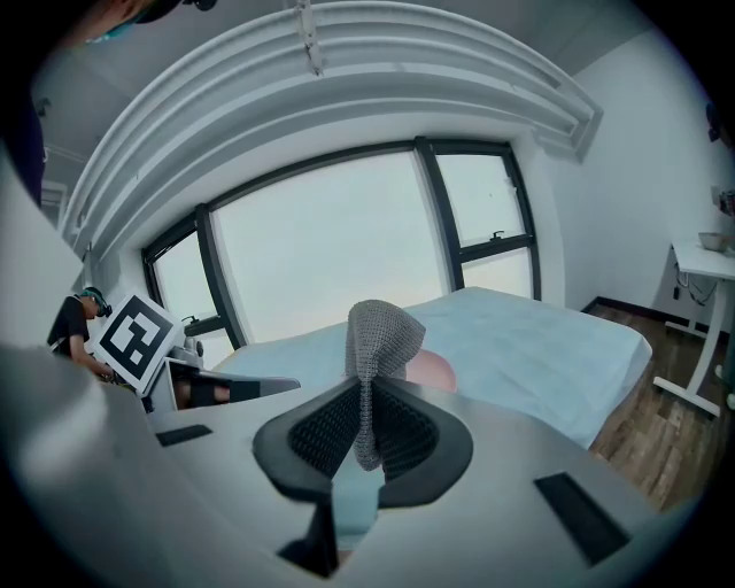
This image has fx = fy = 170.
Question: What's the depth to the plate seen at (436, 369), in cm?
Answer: 33.8 cm

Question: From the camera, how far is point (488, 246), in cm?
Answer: 110.2 cm

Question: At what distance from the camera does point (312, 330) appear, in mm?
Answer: 1221 mm

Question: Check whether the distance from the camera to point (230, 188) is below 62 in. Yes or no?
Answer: yes

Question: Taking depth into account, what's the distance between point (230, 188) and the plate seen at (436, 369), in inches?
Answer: 61.6 in

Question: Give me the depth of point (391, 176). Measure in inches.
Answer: 41.9 in

